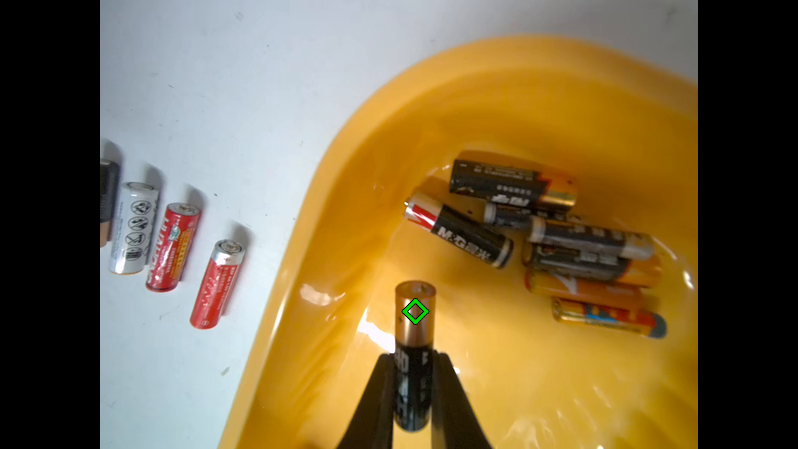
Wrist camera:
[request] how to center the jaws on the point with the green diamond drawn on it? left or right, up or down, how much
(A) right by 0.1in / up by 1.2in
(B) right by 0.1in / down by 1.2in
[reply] (A) right by 0.1in / up by 1.2in
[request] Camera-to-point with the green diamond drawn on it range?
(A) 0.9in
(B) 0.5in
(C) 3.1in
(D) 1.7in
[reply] (C) 3.1in
